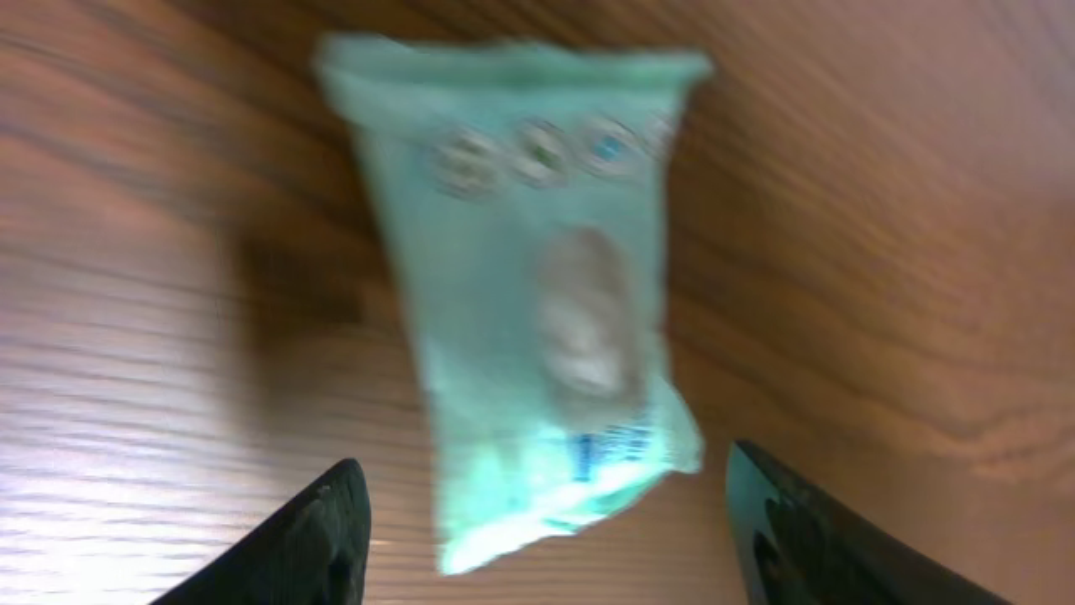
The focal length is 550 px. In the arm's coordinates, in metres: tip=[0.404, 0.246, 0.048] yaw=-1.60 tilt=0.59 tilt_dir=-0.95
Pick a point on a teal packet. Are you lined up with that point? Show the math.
Teal packet: pixel (513, 133)
Where the gripper would land: (453, 432)
Offset right in the image ≈ 0.012 m
Offset up in the image ≈ 0.070 m
Image right, in the arm's axes = (cos(yaw), sin(yaw)) = (cos(-1.60), sin(-1.60)) = (-0.029, -1.000)
Image up, in the arm's axes = (-sin(yaw), cos(yaw)) = (1.000, -0.029)
Move = offset right × image right + offset up × image up = 0.012 × (-0.029, -1.000) + 0.070 × (1.000, -0.029) = (0.070, -0.014) m
New position = tip + move = (0.404, 0.246) + (0.070, -0.014) = (0.474, 0.232) m
Length of the move = √(0.070² + (-0.014)²) = 0.071 m
Lined up (within 0.02 m)? 0.071 ≥ 0.02, so no
